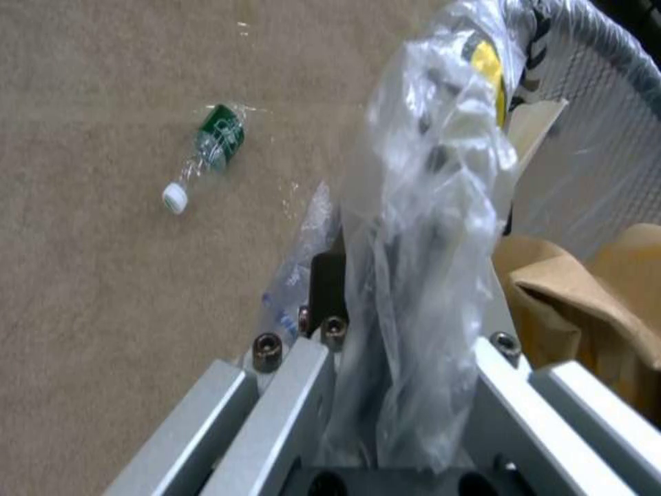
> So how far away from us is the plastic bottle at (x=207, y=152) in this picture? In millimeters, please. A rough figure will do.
I'd estimate 512 mm.
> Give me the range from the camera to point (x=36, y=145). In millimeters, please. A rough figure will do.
It's about 457 mm away.
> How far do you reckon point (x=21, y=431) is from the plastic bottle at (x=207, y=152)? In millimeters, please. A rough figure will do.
The distance is about 330 mm.
